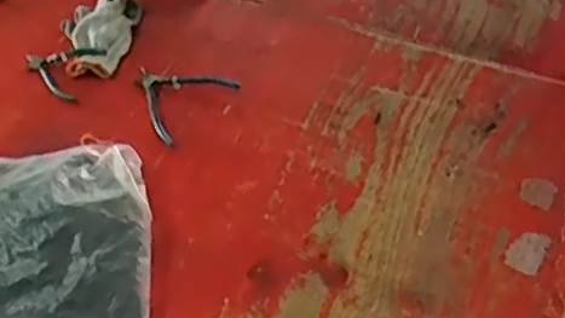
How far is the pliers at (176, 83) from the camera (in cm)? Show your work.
Edge pixels: (137, 84), (240, 84)
Real span parallel to the image plane: about 14.1 cm
Span in the image = 240 - 137 = 103 px
Focal length: about 690 px
Depth = focal length * real span / span in the image = 690 * 14.1 / 103 = 94.5 cm
